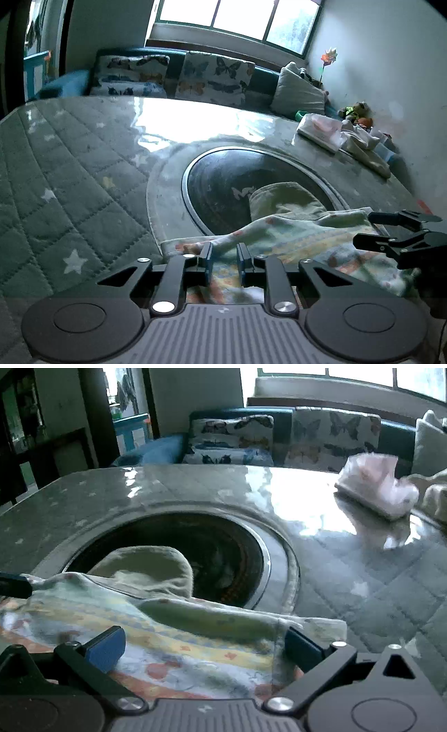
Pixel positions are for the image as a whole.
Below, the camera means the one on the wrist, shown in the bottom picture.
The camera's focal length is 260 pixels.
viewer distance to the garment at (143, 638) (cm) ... 15.7
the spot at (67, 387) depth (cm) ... 207.5
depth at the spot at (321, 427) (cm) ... 146.4
